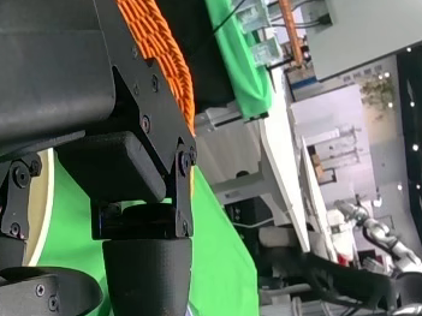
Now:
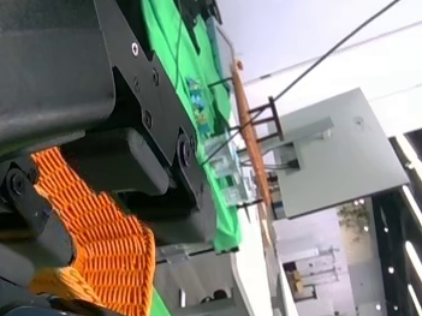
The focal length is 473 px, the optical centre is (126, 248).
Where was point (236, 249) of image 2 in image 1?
[265, 115]
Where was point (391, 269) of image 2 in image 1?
[415, 147]
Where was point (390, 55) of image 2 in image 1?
out of view
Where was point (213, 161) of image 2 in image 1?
[240, 13]
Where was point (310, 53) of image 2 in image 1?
out of view
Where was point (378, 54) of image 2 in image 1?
out of view
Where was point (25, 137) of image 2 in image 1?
on the gripper
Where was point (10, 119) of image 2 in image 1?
on the gripper
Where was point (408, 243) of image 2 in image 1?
out of view
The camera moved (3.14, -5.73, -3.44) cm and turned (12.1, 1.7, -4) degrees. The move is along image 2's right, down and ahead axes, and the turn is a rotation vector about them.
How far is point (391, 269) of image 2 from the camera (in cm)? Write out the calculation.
In image 1: (415, 147)
Lens distortion: too large to triangulate
Estimated depth ≈ 573.0 cm
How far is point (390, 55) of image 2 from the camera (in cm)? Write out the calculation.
In image 1: out of view, so can't triangulate
Estimated depth ≈ 204.1 cm
